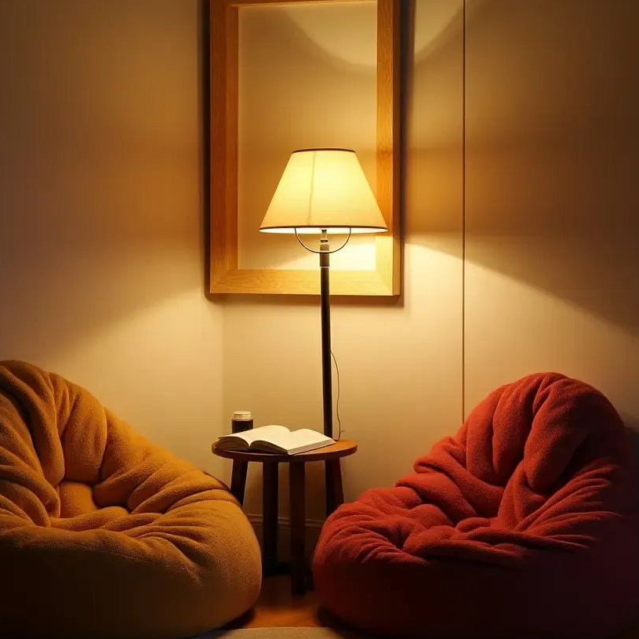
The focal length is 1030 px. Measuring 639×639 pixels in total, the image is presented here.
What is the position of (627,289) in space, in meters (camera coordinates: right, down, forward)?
(0.97, -0.09, 3.27)

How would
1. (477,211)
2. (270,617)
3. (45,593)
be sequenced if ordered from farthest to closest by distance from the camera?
(477,211) → (270,617) → (45,593)

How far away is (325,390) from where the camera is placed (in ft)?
11.1

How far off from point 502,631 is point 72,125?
2025 millimetres

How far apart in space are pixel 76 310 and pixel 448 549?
147 cm

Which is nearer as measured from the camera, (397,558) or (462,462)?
(397,558)

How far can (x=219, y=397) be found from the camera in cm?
386

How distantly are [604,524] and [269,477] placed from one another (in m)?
1.15

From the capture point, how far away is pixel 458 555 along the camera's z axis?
2.61 meters

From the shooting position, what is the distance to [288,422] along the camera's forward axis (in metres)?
3.77

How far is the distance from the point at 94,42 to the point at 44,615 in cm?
187

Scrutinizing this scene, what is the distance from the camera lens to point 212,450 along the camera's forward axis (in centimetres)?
348

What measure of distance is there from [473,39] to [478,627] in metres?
1.94

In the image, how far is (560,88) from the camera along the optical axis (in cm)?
335

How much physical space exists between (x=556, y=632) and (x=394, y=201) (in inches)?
61.8

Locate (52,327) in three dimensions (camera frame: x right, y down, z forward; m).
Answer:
(-0.86, 0.03, 3.26)

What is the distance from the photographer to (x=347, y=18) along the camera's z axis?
3.64m

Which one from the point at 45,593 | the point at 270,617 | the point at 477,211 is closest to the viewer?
the point at 45,593

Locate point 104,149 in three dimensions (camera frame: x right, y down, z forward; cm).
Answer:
(-72, -57, 342)

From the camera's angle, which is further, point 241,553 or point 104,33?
point 104,33

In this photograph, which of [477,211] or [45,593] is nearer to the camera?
[45,593]

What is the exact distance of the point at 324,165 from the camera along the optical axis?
10.8ft

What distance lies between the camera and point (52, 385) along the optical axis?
10.1ft
